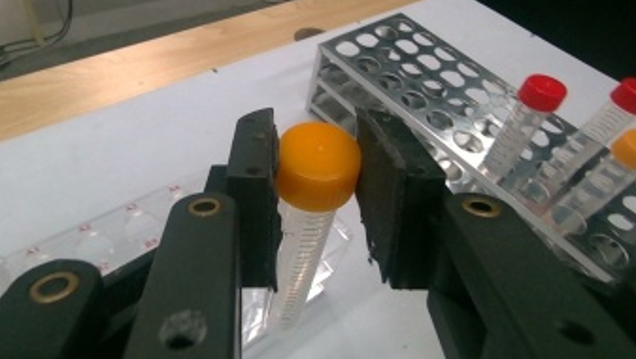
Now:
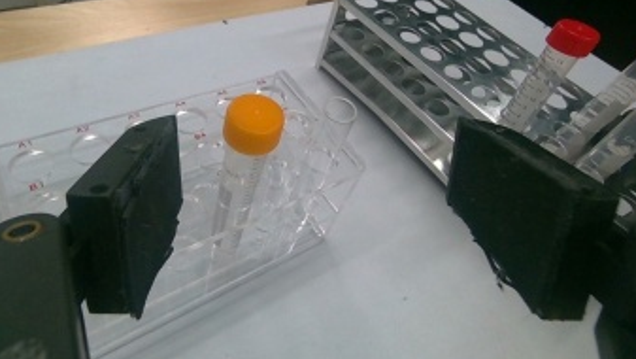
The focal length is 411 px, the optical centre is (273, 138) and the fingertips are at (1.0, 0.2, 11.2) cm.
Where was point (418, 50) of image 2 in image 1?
[399, 97]
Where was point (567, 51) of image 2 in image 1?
[537, 108]
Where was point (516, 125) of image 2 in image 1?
[497, 170]
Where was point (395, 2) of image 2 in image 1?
[376, 46]
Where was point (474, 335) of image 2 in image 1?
out of view
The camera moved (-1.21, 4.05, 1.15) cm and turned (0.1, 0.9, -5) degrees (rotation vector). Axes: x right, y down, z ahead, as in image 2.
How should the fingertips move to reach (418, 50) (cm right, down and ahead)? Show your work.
Same point in image 1: (399, 97)
Lens distortion: small
Without the rotation = (399, 97) rotated by (-0.1, -0.9, 5) degrees = (395, 109)
Disparity in y = 109 − 50 = 59 px
Pixels from centre = 109 − 138 = -29 px
Depth = (focal length × move down − pixels from centre × move ahead) ÷ disparity = (411 × 4.05 − (-29) × 1.15) ÷ 59 = (1664.55 − (-33.35)) ÷ 59 = 1697.9 ÷ 59 = 28.8 cm
Right of the camera = (x − centre x) × depth ÷ focal length = (418 − 273) × 28.8 ÷ 411 = 10.2 cm
Down from the camera = (y − centre y) × depth ÷ focal length = (50 − 138) × 28.8 ÷ 411 = -6.2 cm
Offset = (right, down, depth) − fingertips = (10.2, -6.2, 28.8) − (1.0, 0.2, 11.2) = (9.2, -6.4, 17.6) cm
Between the fingers? no
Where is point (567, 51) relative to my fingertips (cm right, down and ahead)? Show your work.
Same point in image 1: (537, 108)
Lens distortion: small
Without the rotation = (537, 108) rotated by (-0.1, -0.9, 5) degrees = (530, 132)
Disparity in y = 132 − 51 = 81 px
Pixels from centre = 132 − 138 = -6 px
Depth = (focal length × move down − pixels from centre × move ahead) ÷ disparity = (411 × 4.05 − (-6) × 1.15) ÷ 81 = (1664.55 − (-6.9)) ÷ 81 = 1671.45 ÷ 81 = 20.6 cm
Right of the camera ≈ 14.9 cm
Down from the camera ≈ -4.4 cm
Offset = (right, down, depth) − fingertips = (14.9, -4.4, 20.6) − (1.0, 0.2, 11.2) = (13.9, -4.6, 9.4) cm
Between the fingers? no
